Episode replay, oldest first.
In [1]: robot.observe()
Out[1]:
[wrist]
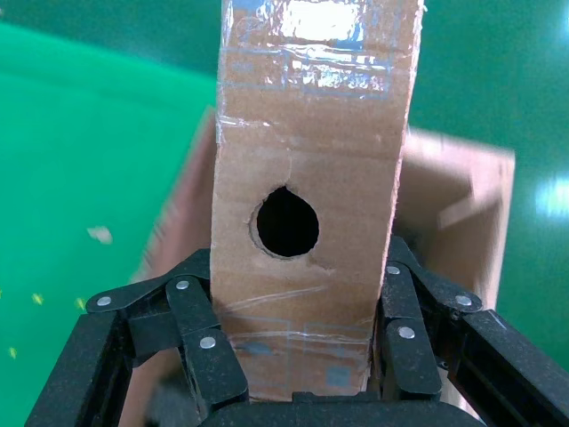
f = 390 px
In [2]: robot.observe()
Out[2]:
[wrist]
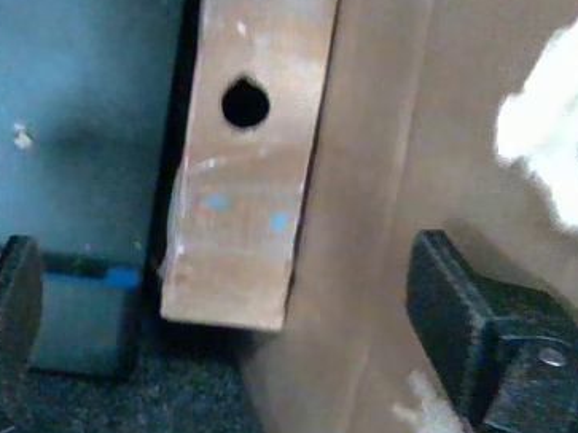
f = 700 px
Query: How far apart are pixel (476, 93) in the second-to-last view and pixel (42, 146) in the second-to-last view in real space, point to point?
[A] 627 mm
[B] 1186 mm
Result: [A]
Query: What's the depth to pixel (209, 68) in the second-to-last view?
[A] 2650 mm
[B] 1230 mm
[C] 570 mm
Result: [C]
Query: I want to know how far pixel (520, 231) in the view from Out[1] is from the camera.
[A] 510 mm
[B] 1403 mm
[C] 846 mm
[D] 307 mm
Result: [A]
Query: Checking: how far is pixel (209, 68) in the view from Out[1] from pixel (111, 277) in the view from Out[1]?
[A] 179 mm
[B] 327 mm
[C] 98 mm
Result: [B]
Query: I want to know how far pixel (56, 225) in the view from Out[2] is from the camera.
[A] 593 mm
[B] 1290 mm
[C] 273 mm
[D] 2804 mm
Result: [C]
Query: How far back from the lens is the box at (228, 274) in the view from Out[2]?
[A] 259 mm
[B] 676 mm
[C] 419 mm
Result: [A]
